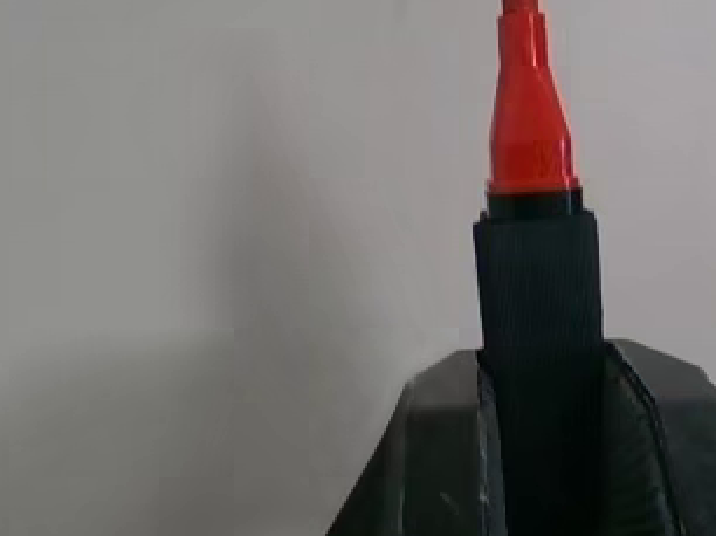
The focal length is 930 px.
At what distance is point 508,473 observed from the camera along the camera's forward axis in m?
0.090

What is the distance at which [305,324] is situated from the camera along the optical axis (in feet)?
0.425

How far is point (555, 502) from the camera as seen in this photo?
0.090 m

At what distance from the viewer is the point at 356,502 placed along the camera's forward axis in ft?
0.240

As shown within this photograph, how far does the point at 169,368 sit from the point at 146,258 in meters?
0.015

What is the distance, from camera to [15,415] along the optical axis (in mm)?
126

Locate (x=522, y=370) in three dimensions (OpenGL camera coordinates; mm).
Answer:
(16, -10, -90)

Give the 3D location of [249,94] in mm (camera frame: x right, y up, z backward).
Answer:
(-15, 24, -131)

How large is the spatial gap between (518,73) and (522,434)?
0.118 ft

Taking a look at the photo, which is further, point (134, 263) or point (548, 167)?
point (134, 263)

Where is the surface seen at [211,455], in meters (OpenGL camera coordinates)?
(-0.019, -0.025, -0.127)

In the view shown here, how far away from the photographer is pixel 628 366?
86mm

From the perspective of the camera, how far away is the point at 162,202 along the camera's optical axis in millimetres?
129

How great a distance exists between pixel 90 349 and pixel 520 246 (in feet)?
0.210

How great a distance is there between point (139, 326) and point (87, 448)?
0.017 meters

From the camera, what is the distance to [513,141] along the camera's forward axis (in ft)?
0.303

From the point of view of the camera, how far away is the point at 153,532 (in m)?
0.125

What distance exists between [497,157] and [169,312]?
0.055 meters
